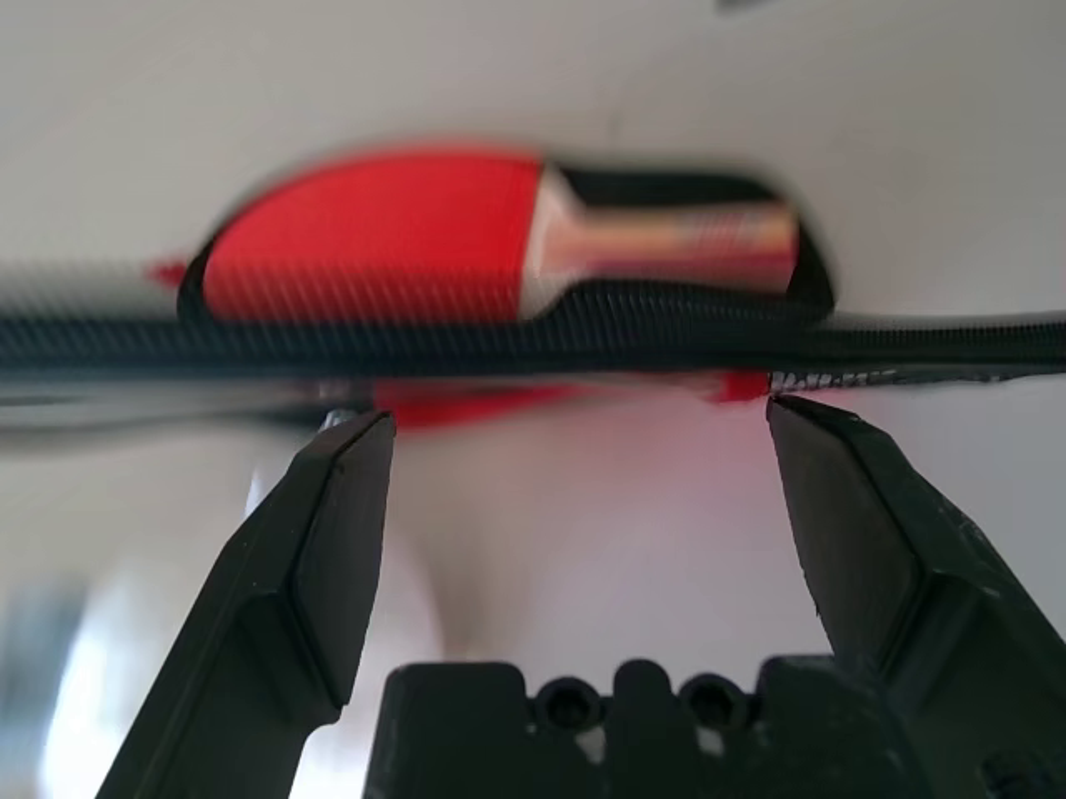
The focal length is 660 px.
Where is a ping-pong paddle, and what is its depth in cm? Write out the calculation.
Position in the image: (457, 233)
Edges: (222, 234), (797, 234)
Size in the image = 797 - 222 = 575 px
True size ≈ 25.2 cm
Depth = focal length * true size / size in the image = 660 * 25.2 / 575 = 28.9 cm
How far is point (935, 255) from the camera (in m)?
0.278
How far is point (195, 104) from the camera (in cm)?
37.3
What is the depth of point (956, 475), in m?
0.220
